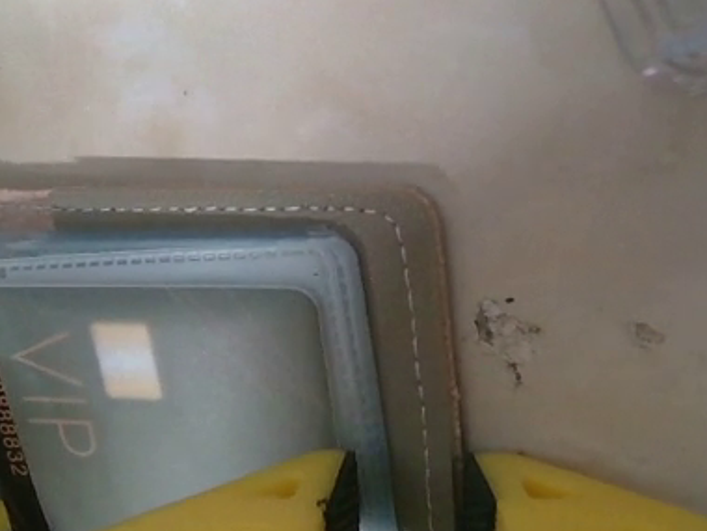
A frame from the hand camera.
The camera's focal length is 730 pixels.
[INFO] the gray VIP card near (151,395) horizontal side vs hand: left
